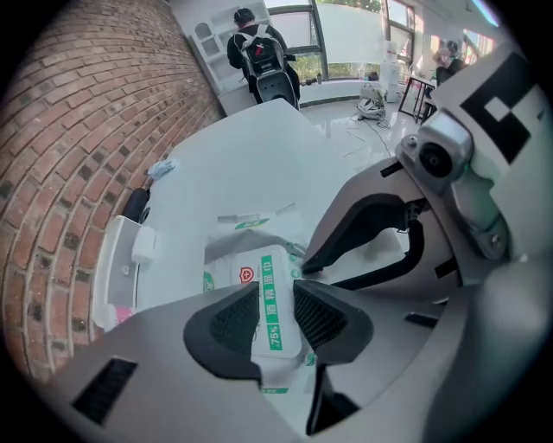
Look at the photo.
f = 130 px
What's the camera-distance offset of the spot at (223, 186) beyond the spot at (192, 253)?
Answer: 5.5 centimetres.
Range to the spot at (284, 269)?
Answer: 10.3 centimetres.
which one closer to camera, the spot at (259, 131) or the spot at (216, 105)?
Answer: The spot at (259, 131).
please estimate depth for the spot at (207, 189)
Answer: 24.9 centimetres.
